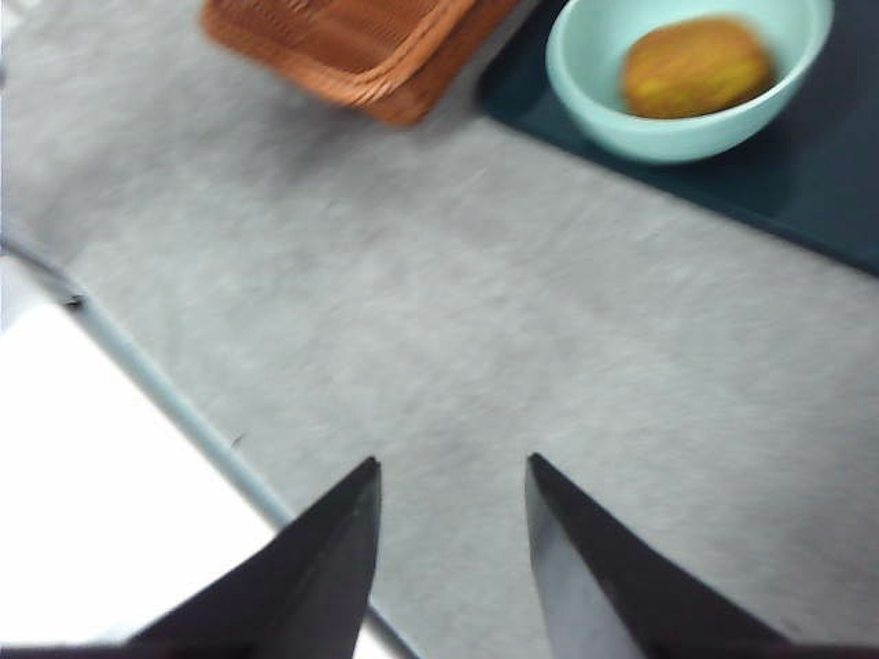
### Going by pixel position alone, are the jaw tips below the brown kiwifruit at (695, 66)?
yes

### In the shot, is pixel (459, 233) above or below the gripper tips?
above

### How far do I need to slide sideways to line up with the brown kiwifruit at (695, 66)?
0.114 metres right

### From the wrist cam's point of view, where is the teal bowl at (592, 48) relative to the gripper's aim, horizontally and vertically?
0.075 metres right, then 0.091 metres up

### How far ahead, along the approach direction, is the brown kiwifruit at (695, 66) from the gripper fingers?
~0.211 metres

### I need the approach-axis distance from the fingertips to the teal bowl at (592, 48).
~0.257 metres

